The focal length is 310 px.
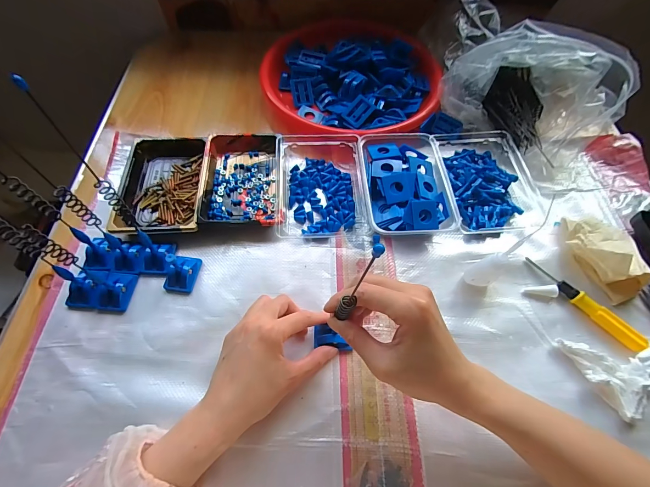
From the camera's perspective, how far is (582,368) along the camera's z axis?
1.073 ft

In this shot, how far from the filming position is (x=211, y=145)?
18.29 inches

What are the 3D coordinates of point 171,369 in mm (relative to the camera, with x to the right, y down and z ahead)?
(-163, 134, 328)

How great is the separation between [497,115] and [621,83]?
0.173 m

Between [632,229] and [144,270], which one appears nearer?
[144,270]

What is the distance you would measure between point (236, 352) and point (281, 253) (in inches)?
5.64

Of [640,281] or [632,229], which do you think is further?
[632,229]

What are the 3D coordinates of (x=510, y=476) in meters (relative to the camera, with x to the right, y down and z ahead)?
(0.173, 0.218, 0.286)

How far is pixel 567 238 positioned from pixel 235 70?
1.960ft

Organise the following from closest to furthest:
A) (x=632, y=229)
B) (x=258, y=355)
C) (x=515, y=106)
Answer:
(x=258, y=355)
(x=632, y=229)
(x=515, y=106)

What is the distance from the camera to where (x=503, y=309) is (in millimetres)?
368

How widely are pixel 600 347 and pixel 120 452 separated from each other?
478 millimetres

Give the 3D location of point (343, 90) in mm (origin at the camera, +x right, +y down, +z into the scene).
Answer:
(31, -252, 525)

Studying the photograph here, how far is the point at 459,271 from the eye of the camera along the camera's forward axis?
1.286 ft

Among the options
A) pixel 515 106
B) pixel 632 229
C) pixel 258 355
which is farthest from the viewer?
pixel 515 106

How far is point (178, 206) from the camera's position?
423mm

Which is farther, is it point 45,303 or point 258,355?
point 45,303

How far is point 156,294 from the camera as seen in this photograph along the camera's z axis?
14.49 inches

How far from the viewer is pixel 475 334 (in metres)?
0.353

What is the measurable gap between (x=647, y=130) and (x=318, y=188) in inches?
52.80

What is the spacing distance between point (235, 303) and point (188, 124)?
0.331 metres

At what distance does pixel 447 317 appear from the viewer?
36.5 cm

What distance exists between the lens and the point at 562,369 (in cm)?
33.5
